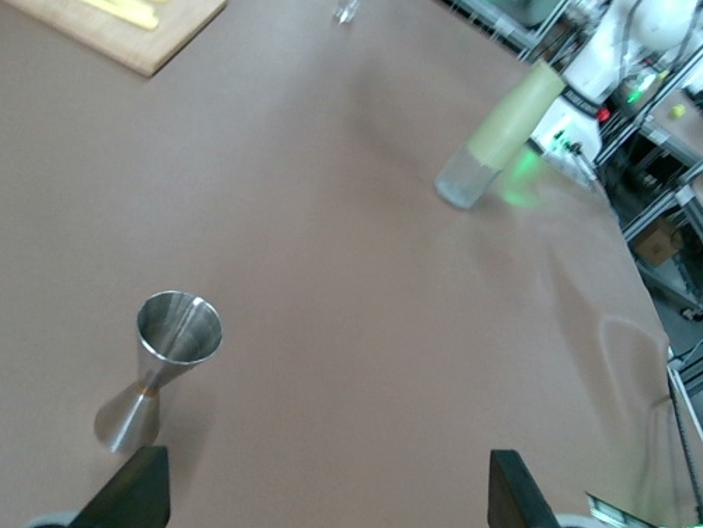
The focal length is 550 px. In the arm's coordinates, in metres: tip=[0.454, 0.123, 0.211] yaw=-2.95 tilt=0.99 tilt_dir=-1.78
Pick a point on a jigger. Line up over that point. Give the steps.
Jigger: at (178, 325)
Spot straight below the gripper: below the image
Error right in the image: about -0.040 m
Error up in the image: about 0.121 m
Image right, in the arm's axes = (cos(yaw), sin(yaw)) = (cos(-2.95), sin(-2.95)) = (-0.982, -0.190)
Image up, in the arm's axes = (-sin(yaw), cos(yaw)) = (0.190, -0.982)
Move = error right * image right + error up * image up = -0.040 * (-0.982, -0.190) + 0.121 * (0.190, -0.982) = (0.062, -0.111) m
New position = tip + move = (0.454, 0.123) + (0.062, -0.111) = (0.516, 0.012) m
Distance to move = sqrt(0.062^2 + (-0.111)^2) = 0.127 m
Lined up already (within 0.02 m)? 0.127 >= 0.02, so no
